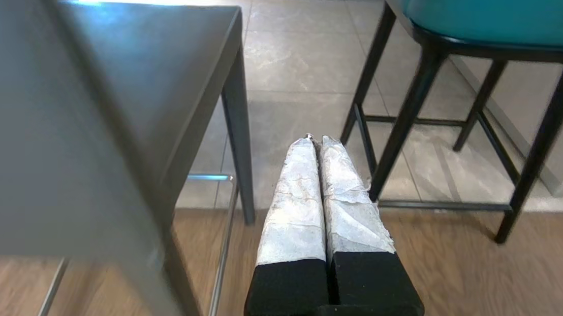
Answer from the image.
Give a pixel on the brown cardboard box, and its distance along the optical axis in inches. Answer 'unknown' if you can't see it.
unknown
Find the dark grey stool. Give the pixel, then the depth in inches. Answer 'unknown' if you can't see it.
(153, 65), 14.7 in
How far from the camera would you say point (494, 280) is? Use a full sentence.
Point (494, 280) has a depth from the camera of 31.8 in.
